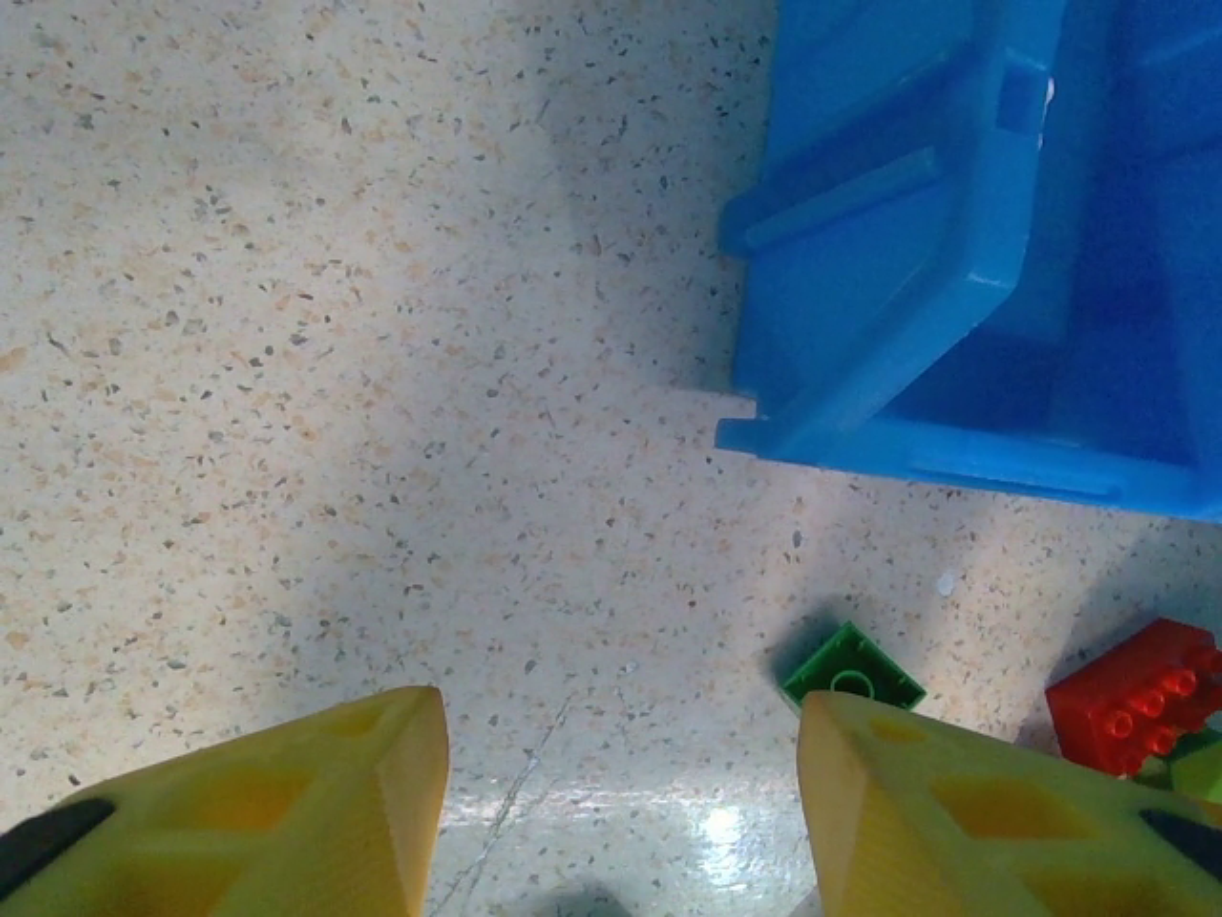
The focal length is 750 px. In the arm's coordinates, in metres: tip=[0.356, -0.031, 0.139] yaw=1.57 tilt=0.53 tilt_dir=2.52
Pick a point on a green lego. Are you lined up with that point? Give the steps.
Green lego: at (850, 667)
Spot straight below the gripper: (482, 554)
Gap right in the picture ≈ 0.115 m
Gap up in the picture ≈ -0.042 m
Picture right, in the arm's axes = (cos(yaw), sin(yaw)) = (cos(1.57), sin(1.57)) = (0.001, 1.000)
Picture up, in the arm's axes = (-sin(yaw), cos(yaw)) = (-1.000, 0.001)
Move = gap right × picture right + gap up × picture up = 0.115 × (0.001, 1.000) + (-0.042) × (-1.000, 0.001) = (0.042, 0.115) m
Target = tip + move = (0.356, -0.031) + (0.042, 0.115) = (0.398, 0.084) m
Distance to move = √(0.042² + 0.115²) = 0.122 m
Lined up (within 0.02 m)? 0.122 ≥ 0.02, so no
